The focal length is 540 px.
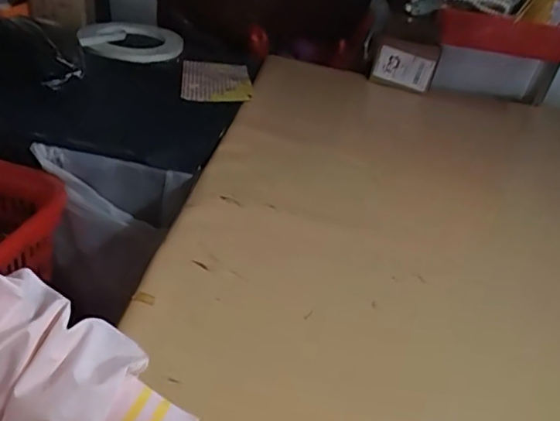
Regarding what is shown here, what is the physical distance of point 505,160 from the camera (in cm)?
132.2

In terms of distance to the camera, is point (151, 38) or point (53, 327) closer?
point (53, 327)

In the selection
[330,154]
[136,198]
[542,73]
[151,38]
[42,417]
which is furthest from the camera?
[151,38]

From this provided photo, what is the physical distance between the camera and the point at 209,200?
81.4 centimetres

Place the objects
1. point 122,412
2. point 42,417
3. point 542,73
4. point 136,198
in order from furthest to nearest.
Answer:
point 542,73, point 136,198, point 122,412, point 42,417

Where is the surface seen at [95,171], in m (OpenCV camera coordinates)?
(-0.318, -0.067, 0.937)

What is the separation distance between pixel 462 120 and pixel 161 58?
75.0 centimetres

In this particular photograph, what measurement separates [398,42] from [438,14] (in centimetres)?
18.5

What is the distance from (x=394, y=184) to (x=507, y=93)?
0.49 m

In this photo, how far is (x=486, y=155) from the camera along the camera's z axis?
133.4cm

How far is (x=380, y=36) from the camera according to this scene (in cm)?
135.2

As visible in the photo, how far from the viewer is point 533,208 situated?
1.24m

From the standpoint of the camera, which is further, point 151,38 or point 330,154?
point 151,38

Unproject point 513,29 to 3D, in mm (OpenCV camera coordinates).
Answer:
(468, -363, 1088)

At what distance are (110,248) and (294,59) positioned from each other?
74.6 cm

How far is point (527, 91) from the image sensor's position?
1.35m

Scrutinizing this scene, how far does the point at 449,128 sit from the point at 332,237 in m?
0.67

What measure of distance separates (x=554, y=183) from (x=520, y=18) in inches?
16.23

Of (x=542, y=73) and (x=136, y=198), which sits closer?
(x=136, y=198)

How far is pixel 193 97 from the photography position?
1117mm

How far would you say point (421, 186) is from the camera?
1.17m

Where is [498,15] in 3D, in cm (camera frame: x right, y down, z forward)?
(42.8, -38.2, 106.5)

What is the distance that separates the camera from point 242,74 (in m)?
1.30
